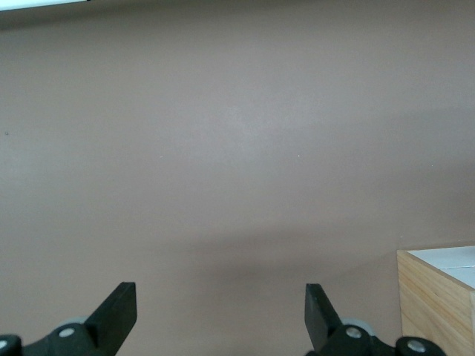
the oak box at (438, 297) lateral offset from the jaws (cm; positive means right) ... 31.3
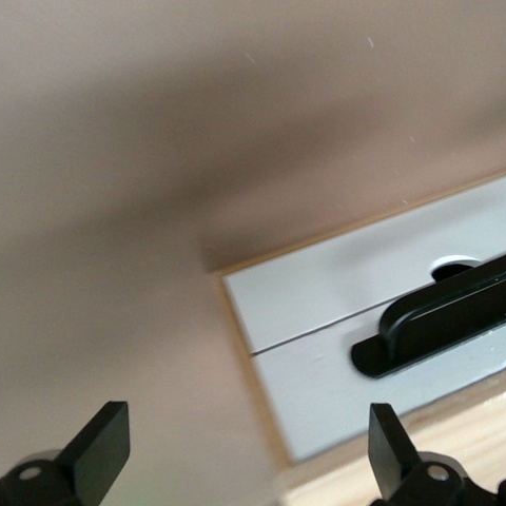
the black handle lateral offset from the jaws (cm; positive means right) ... 14.3
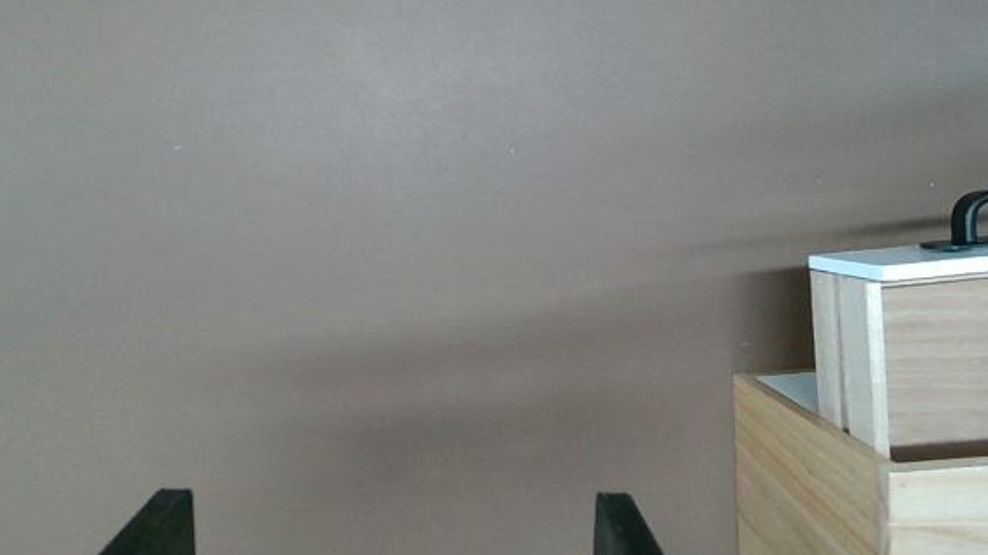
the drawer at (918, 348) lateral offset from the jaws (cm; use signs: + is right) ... 33.1
